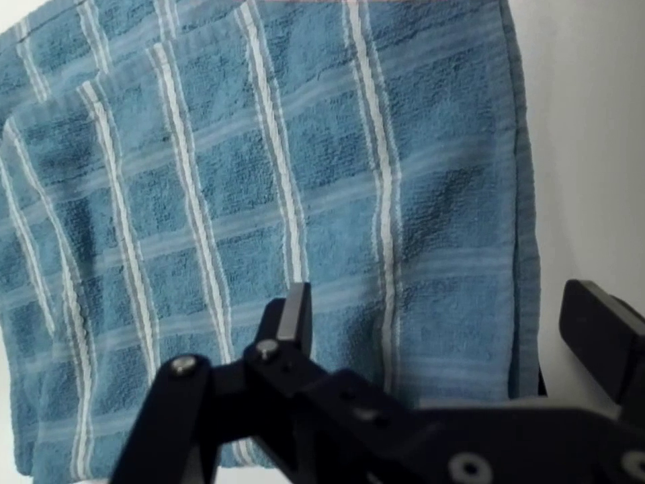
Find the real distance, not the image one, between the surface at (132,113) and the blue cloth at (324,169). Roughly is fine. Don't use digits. Thirteen centimetres
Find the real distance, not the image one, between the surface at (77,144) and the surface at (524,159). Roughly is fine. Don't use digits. Twenty-six centimetres
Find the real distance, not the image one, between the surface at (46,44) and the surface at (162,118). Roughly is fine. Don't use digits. Eleven centimetres
